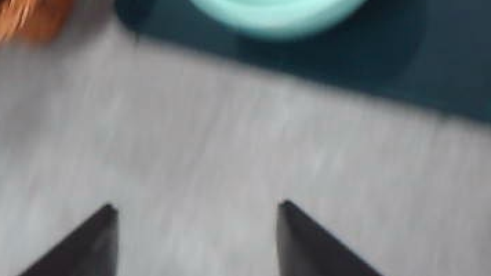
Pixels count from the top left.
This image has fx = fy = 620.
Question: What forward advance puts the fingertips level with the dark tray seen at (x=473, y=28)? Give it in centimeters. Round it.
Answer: 20 centimeters

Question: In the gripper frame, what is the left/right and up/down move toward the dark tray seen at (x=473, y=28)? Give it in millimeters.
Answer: 142 millimeters right / 22 millimeters down

